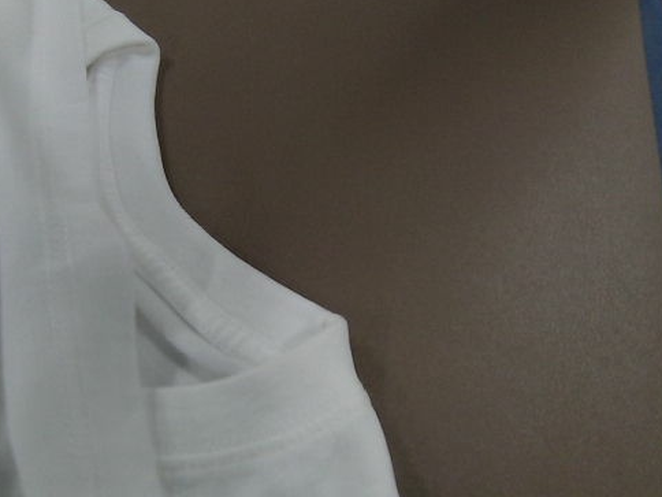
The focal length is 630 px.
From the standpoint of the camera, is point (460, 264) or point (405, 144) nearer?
point (460, 264)

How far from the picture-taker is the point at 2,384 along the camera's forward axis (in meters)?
0.180

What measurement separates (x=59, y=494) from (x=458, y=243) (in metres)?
0.141

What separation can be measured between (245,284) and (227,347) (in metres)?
0.022

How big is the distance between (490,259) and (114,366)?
0.121 m

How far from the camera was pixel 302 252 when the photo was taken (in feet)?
0.688

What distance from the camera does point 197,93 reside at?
0.816 ft

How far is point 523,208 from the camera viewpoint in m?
0.219

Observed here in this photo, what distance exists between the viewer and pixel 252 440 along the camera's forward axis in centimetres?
17.0

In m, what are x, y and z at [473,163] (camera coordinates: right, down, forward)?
(0.051, -0.030, 0.230)

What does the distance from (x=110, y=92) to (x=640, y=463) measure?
0.218 metres

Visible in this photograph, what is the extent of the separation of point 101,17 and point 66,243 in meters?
0.123

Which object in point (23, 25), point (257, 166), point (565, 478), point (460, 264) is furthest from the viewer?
point (23, 25)

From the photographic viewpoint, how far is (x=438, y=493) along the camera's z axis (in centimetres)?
16.9

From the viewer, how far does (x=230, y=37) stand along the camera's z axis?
0.266 meters

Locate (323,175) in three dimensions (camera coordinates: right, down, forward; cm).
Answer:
(-0.3, -2.6, 22.7)

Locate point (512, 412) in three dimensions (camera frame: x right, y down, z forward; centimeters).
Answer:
(5.1, 4.7, 18.1)

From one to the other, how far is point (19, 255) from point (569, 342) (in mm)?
165

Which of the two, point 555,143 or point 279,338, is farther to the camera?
point 555,143

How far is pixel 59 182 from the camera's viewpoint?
20.3 centimetres

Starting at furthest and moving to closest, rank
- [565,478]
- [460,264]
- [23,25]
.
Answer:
[23,25] > [460,264] > [565,478]

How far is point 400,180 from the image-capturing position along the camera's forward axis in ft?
0.740

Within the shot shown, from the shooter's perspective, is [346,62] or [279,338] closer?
[279,338]
